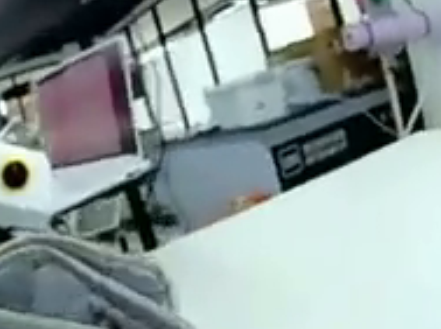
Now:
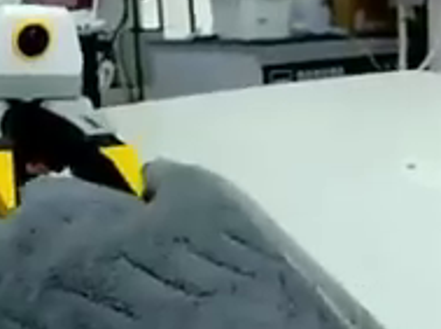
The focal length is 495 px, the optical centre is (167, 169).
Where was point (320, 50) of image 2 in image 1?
[319, 119]
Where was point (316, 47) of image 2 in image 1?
[315, 118]
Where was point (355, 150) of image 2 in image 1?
[408, 247]
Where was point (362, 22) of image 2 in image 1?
[350, 80]
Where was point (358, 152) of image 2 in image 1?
[410, 249]
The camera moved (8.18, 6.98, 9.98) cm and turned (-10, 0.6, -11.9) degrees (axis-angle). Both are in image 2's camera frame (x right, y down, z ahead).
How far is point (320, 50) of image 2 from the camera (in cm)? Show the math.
Same point in image 1: (319, 119)
Lens distortion: too large to triangulate
Estimated depth ≈ 228.4 cm
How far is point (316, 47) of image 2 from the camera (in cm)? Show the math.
Same point in image 1: (315, 118)
Lens distortion: too large to triangulate
Estimated depth ≈ 226.8 cm
